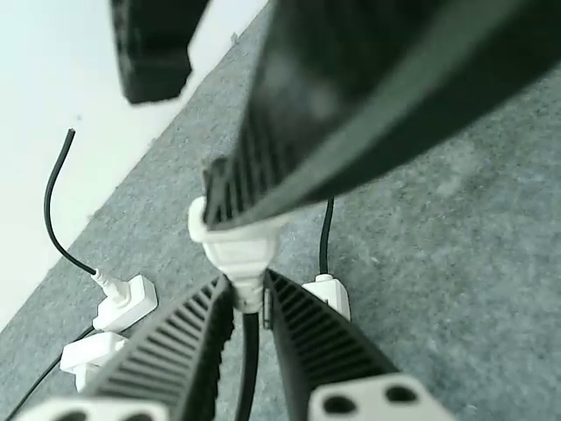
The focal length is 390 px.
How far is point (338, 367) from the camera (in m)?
0.081
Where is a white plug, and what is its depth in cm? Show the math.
Position in the image: (131, 300)
Opposite edges: (103, 300), (156, 299)
Size in pixels = √((156 - 103)² + (300 - 299)²) = 53 px
Real size ≈ 4.7 cm
Depth = focal length · real size / size in pixels = 390 · 4.7 / 53 = 34.6 cm
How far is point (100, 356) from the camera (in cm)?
30.3
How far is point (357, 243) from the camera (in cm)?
27.5
